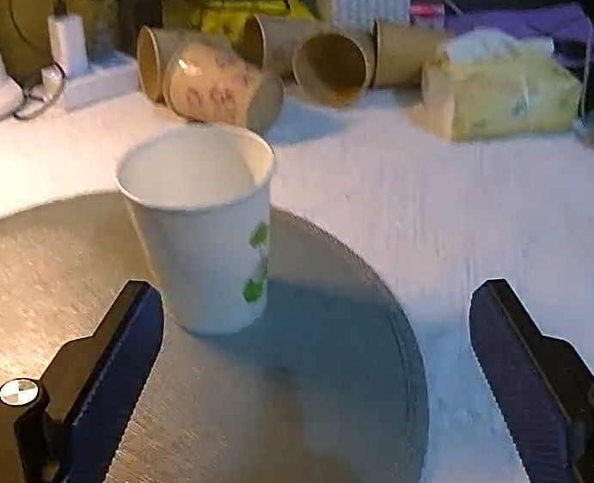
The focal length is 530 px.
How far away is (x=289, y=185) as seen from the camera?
0.374m

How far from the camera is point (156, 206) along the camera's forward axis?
20.3 cm

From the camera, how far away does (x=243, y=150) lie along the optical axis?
9.84 inches

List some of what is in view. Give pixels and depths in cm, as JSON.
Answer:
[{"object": "round grey mat", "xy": [209, 443], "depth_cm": 21.1}, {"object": "white paper cup", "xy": [208, 229], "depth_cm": 21.1}, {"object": "yellow tissue pack", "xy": [500, 91], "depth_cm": 39.0}, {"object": "power strip", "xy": [96, 82], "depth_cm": 50.0}, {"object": "white textured cloth", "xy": [496, 220], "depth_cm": 33.0}]

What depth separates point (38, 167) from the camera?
0.398m

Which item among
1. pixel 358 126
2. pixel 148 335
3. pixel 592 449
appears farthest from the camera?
pixel 358 126

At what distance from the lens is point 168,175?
0.252 meters

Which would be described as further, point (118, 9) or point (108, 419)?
point (118, 9)

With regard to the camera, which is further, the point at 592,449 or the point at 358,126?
the point at 358,126

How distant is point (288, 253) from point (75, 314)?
12.6 cm

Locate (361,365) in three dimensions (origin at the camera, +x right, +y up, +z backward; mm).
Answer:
(30, -59, -244)

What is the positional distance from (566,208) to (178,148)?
25.9 centimetres

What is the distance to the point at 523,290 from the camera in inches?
10.95

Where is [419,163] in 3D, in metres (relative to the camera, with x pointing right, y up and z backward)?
(0.093, 0.058, -0.392)

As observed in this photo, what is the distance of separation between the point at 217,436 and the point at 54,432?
5.92 inches

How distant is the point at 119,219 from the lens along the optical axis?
1.111 ft

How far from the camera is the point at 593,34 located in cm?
52.1

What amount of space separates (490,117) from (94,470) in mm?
396
